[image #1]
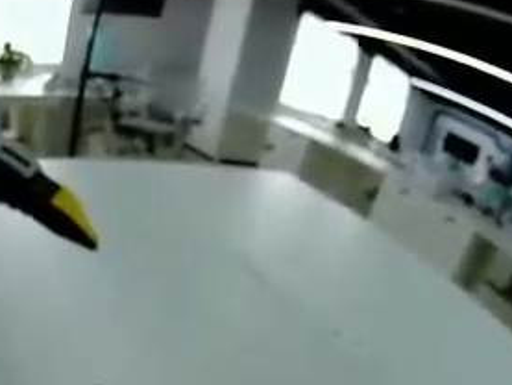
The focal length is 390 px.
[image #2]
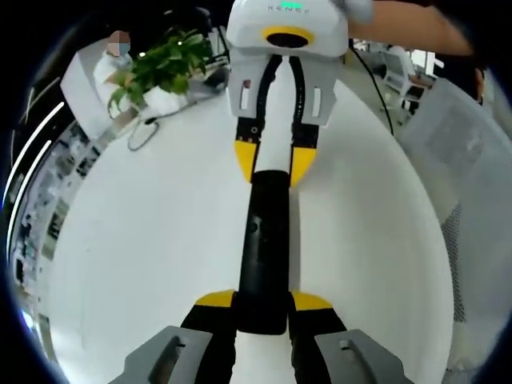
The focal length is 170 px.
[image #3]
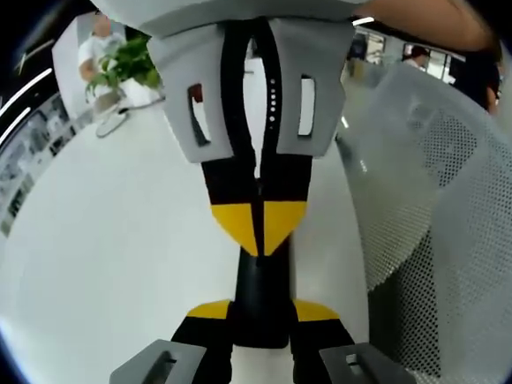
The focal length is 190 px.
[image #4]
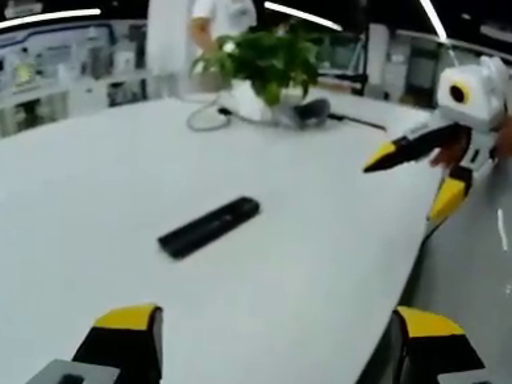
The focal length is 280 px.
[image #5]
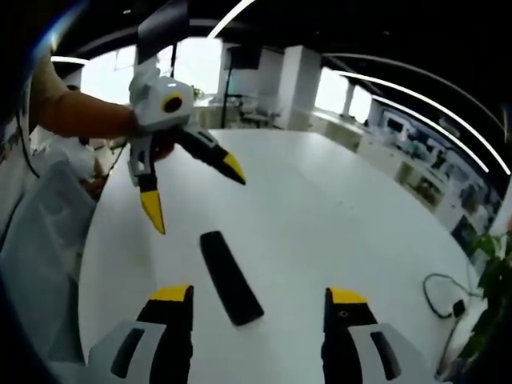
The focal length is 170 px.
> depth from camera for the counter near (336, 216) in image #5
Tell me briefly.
Roughly 37 cm.
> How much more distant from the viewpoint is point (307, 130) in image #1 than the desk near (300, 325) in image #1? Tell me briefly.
Looks like 305 cm.
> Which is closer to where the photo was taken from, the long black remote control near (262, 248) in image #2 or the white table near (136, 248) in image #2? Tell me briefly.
It's the long black remote control.
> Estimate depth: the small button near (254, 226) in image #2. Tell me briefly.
Around 14 cm.
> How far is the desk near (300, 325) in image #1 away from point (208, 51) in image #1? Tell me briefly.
~389 cm
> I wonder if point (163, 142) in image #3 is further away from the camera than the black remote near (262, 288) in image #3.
Yes.
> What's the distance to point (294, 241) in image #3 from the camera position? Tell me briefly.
I'd estimate 16 cm.
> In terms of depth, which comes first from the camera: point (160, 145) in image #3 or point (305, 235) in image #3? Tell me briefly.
Point (305, 235) in image #3.
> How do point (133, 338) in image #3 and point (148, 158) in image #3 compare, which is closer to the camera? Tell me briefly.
Point (133, 338) in image #3, by the look of it.
